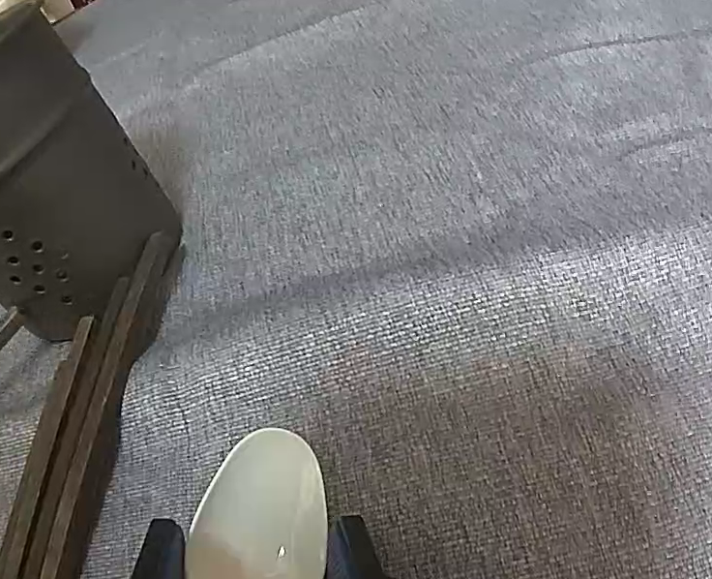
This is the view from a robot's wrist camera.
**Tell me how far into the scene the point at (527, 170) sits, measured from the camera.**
19.0 cm

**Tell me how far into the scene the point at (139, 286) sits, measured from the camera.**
18.4 cm

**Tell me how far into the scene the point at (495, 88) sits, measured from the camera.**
22.3 cm

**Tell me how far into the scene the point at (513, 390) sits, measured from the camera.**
13.9 cm

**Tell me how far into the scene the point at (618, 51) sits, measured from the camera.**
22.3 cm

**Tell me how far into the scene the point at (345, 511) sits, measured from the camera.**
13.0 cm

